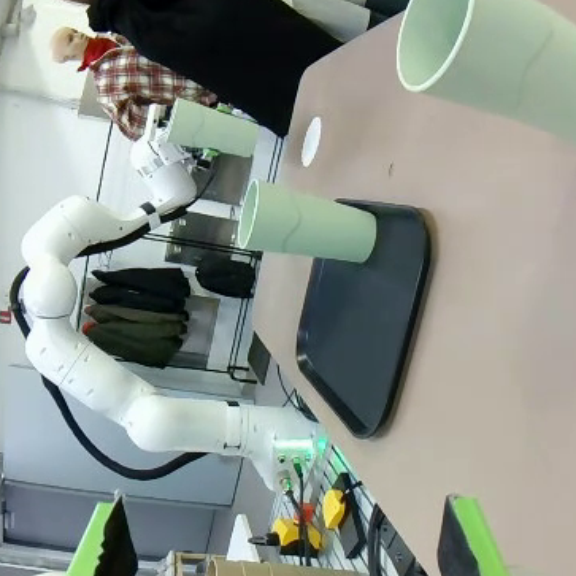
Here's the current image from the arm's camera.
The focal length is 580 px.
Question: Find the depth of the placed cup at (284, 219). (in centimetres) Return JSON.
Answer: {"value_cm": 65.0}

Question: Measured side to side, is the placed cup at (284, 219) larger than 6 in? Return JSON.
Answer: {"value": false}

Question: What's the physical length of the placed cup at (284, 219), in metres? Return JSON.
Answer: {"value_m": 0.167}

